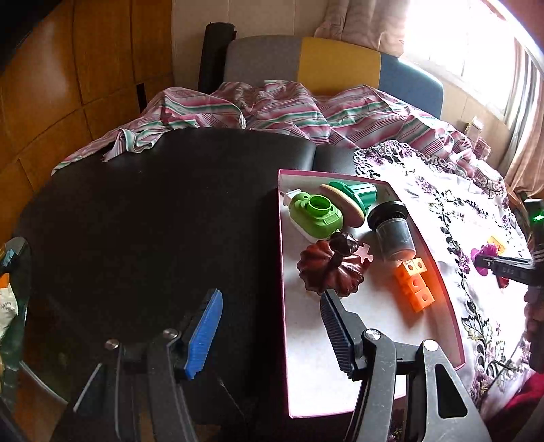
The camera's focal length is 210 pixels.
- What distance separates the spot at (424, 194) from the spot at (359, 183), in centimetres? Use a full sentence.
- In the real scene, the spot at (424, 194) and the spot at (359, 183) are separated by 20.2cm, point to point.
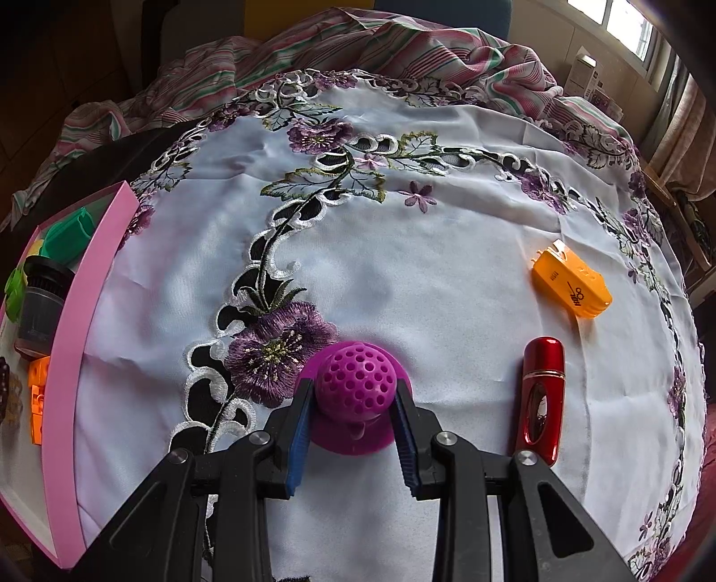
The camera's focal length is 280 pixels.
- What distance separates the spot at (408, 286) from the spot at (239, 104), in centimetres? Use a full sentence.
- In the real scene, the spot at (408, 286) and the spot at (239, 104) are separated by 31.4cm, point to point.
